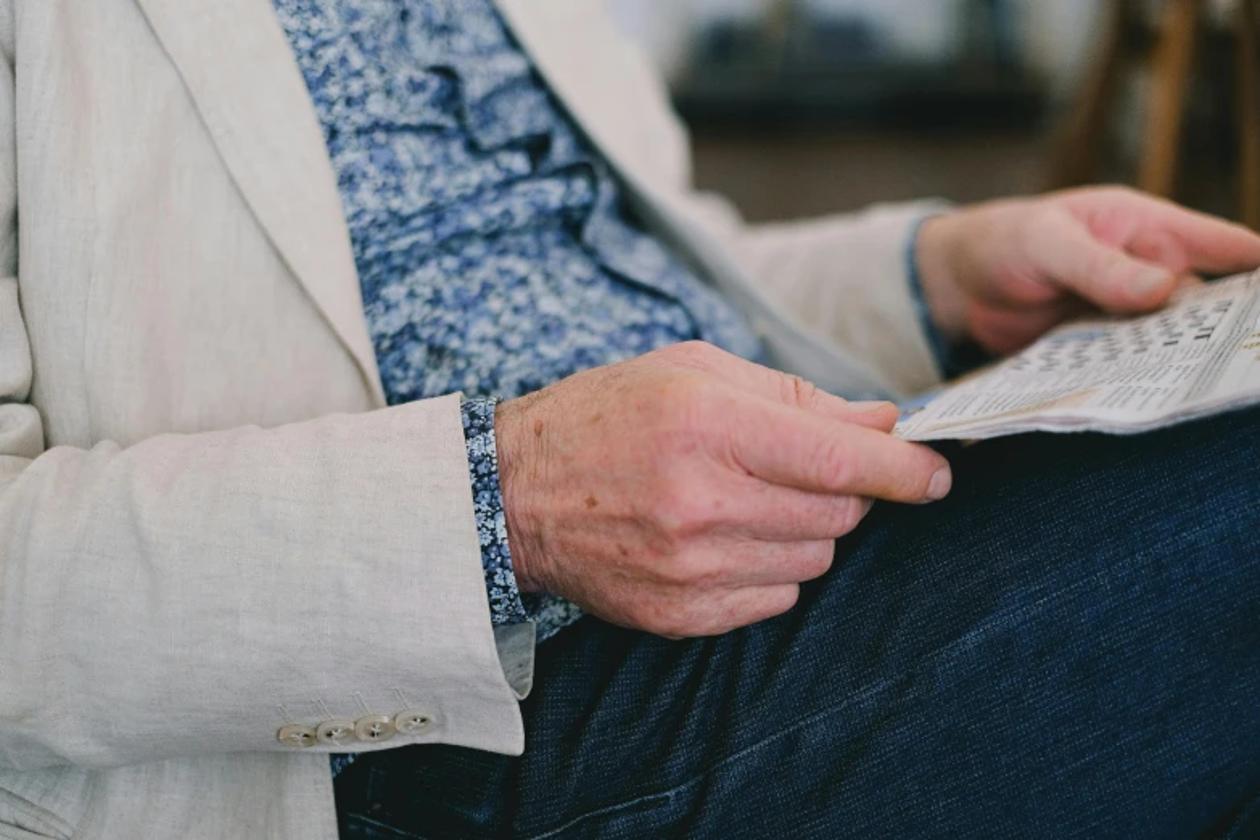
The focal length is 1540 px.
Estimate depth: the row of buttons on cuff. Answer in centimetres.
Roughly 55.7 centimetres

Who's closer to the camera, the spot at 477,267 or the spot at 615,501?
The spot at 615,501

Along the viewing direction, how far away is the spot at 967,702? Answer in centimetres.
Roughly 53.1 centimetres

